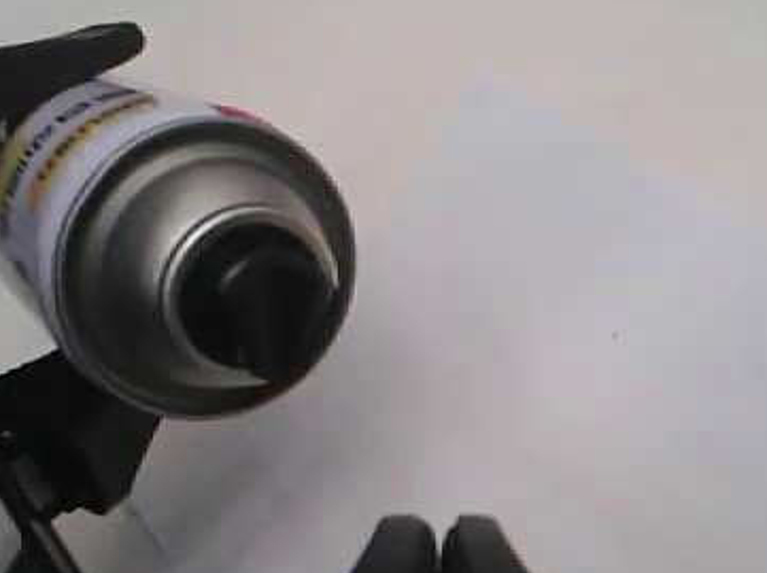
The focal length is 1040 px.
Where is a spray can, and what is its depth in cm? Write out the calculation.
Location: (177, 238)
Edges: (50, 329), (284, 136)
Size in pixels = sqrt((284 - 50)^2 + (329 - 136)^2) = 303 px
Actual size: about 6.1 cm
Depth = focal length * actual size / size in pixels = 1040 * 6.1 / 303 = 20.9 cm
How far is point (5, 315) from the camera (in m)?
0.54
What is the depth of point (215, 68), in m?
0.54
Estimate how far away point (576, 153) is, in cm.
38.8
